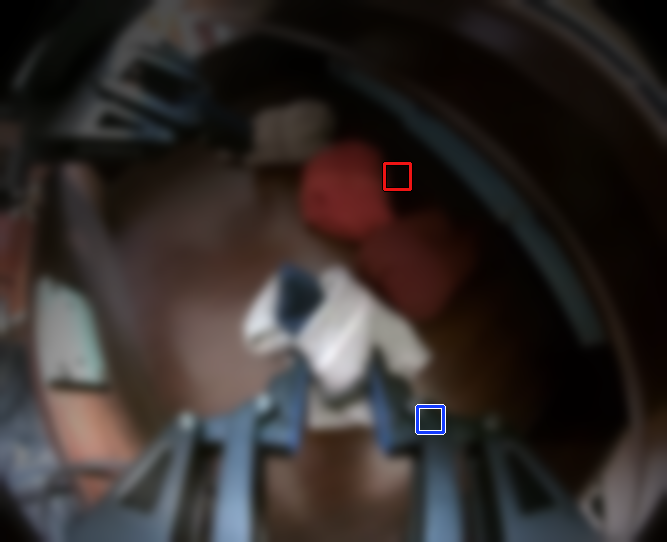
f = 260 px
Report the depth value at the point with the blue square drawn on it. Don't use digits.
seven centimetres
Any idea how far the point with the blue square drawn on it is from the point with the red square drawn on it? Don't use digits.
nineteen centimetres
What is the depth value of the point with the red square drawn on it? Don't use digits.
twenty centimetres
